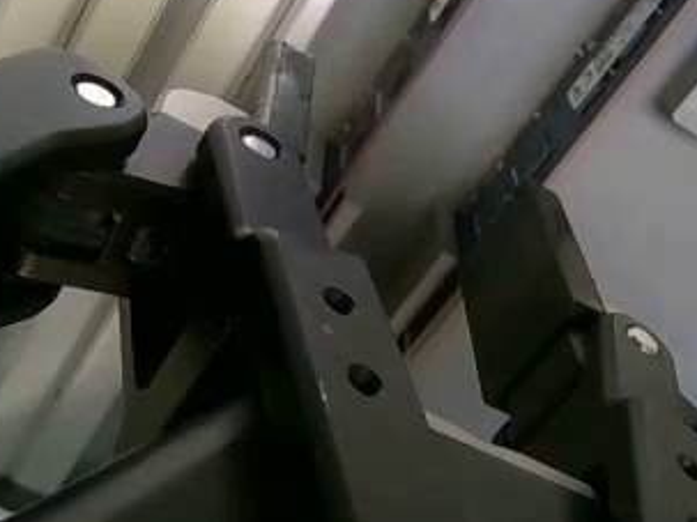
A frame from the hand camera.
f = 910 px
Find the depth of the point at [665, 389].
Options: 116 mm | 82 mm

116 mm

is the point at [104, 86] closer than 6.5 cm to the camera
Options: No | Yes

No

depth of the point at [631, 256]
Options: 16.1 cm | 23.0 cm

23.0 cm

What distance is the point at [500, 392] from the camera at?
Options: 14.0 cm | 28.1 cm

14.0 cm

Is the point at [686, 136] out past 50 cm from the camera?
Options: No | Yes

No

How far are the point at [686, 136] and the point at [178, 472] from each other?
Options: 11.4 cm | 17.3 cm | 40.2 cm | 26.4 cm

17.3 cm

